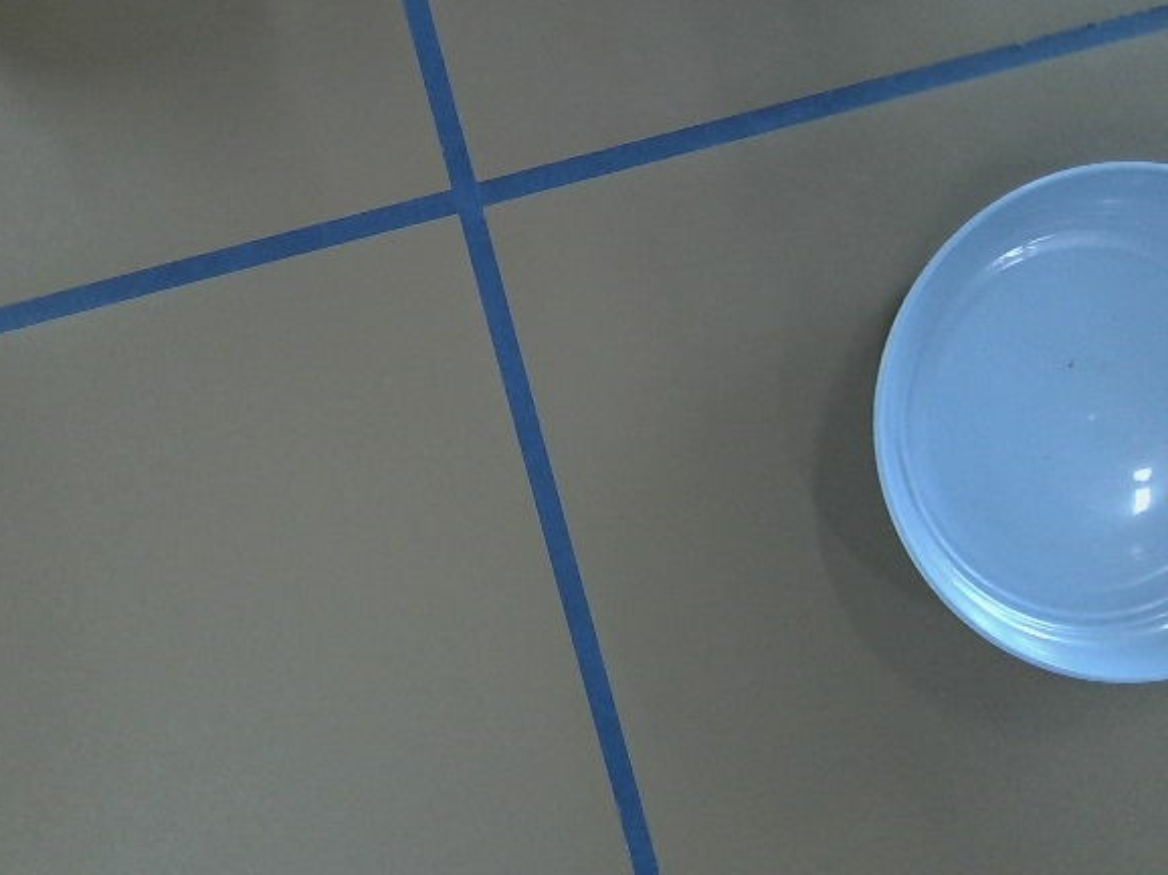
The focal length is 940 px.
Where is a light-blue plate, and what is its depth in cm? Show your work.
Position in the image: (1021, 384)
Edges: (1021, 188), (1021, 657)
Size in the image = 657 - 188 = 469 px
True size ~ 17.7 cm
Depth = focal length * true size / size in the image = 940 * 17.7 / 469 = 35.5 cm
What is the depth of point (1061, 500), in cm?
37.8
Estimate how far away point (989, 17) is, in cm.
37.8
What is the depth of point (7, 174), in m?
0.366
